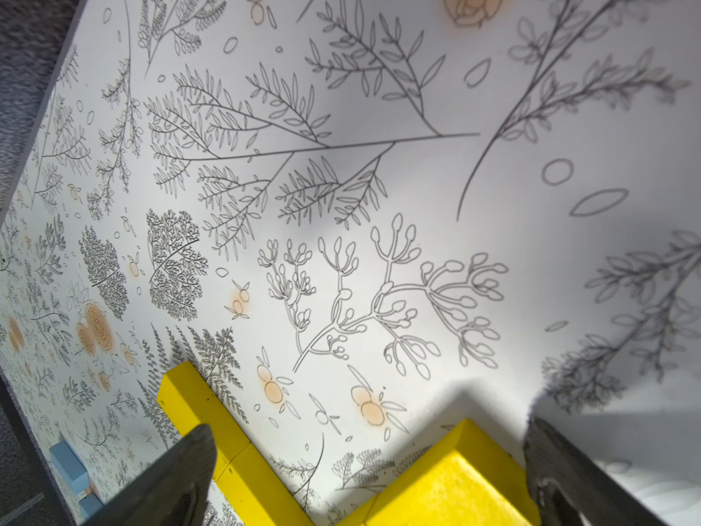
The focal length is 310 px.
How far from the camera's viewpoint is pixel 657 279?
69mm

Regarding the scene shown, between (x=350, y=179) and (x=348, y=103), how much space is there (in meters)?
0.02

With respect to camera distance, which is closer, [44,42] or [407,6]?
[407,6]

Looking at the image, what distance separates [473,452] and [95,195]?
254 mm

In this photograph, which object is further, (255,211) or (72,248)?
(72,248)

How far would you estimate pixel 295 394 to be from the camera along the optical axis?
15.3 cm

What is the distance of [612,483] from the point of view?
66 millimetres

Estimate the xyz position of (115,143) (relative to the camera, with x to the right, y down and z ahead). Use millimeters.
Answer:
(-131, -63, 183)

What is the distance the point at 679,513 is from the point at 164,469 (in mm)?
133

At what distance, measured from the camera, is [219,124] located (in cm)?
13.5

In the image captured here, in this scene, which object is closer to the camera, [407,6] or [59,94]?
[407,6]

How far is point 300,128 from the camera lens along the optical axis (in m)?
0.11

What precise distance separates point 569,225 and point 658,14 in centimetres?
4.2

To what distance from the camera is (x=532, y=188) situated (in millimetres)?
79

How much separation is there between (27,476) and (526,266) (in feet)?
2.84

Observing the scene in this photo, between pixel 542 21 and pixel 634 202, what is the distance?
44 millimetres

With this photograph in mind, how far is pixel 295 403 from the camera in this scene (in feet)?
0.51

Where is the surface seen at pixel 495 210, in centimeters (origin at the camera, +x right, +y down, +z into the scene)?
(4.0, -1.4, 8.5)

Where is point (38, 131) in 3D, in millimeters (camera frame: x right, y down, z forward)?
(-220, -87, 234)

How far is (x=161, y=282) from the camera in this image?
0.19 meters

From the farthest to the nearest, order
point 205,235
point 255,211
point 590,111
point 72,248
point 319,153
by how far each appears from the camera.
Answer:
point 72,248 → point 205,235 → point 255,211 → point 319,153 → point 590,111

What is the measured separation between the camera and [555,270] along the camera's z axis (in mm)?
80

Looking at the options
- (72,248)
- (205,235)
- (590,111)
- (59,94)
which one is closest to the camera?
(590,111)
